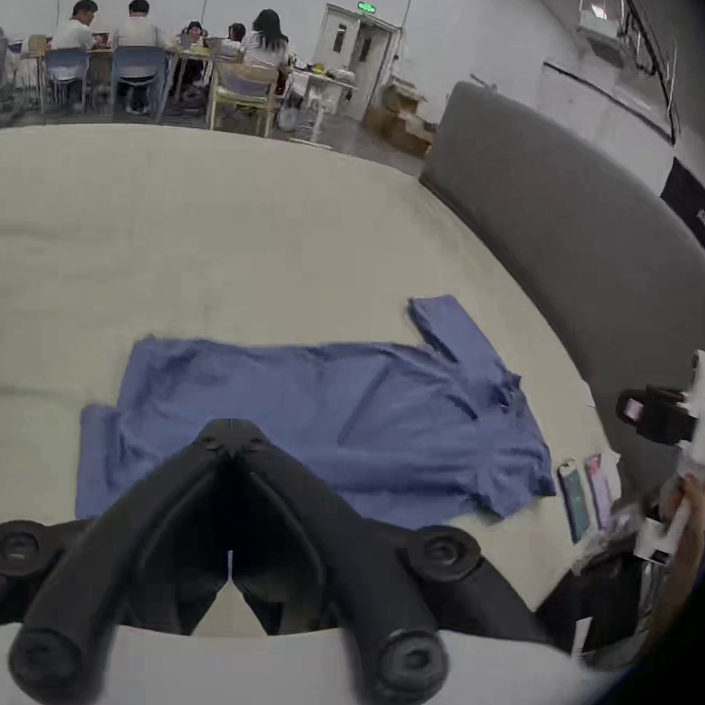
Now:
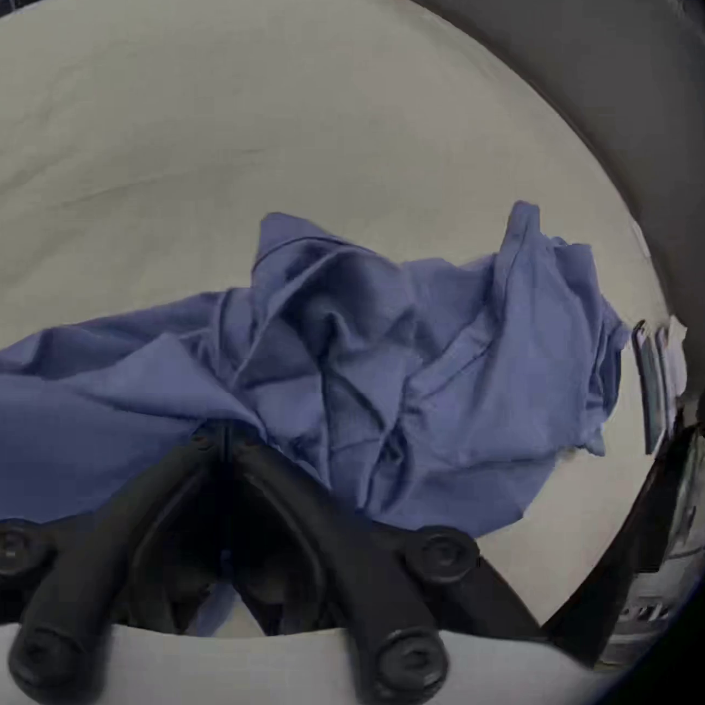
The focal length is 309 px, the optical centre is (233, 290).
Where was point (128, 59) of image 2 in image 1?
[258, 273]
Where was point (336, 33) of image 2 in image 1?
[384, 265]
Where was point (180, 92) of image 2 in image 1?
[303, 324]
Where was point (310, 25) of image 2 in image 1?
[367, 255]
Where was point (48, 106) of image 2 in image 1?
[211, 303]
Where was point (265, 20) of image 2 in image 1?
[339, 247]
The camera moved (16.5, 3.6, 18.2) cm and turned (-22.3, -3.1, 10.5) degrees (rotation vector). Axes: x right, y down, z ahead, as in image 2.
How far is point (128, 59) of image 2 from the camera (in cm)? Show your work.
Match in image 1: (258, 273)
Lens distortion: too large to triangulate
Depth ≈ 27.6 cm
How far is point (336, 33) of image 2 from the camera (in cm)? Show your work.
Match in image 1: (384, 265)
Lens distortion: too large to triangulate
Depth ≈ 32.6 cm
